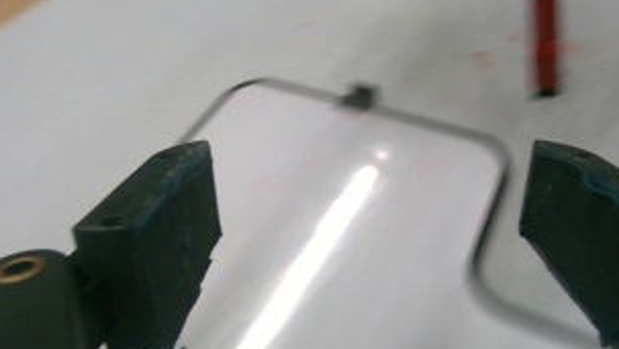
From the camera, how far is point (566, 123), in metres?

~0.214 m

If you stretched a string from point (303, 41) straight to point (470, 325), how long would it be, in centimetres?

~20.9 cm

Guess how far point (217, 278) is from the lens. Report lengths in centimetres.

~18.8 cm

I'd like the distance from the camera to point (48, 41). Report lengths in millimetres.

~342 mm

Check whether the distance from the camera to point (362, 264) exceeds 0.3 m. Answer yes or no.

No

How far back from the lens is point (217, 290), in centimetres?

~18.4 cm

